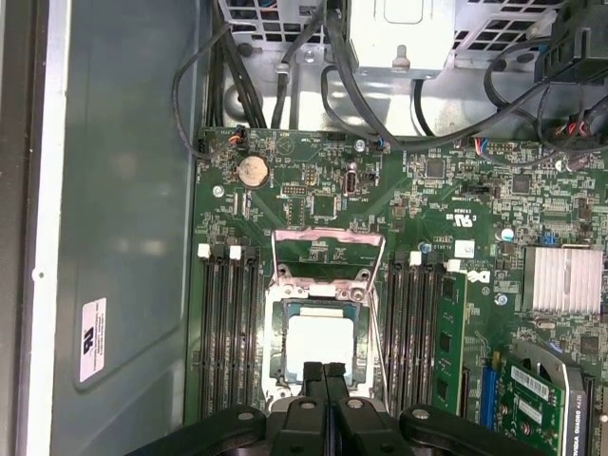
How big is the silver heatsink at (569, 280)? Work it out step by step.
Physical size: about 5.0 cm
Edge pixels: (525, 278), (600, 282)
Size in the image = sqrt((600 - 525)^2 + (282 - 278)^2) = 75 px
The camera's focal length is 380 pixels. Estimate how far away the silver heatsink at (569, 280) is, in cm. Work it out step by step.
Distance = focal length * physical size / size in the image = 380 * 5.0 / 75 = 25.3 cm
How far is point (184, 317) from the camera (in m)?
0.254
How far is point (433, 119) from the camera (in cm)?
26.6
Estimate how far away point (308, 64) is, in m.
0.269
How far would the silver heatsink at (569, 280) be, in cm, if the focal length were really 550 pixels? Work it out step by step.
Distance = focal length * physical size / size in the image = 550 * 5.0 / 75 = 36.7 cm
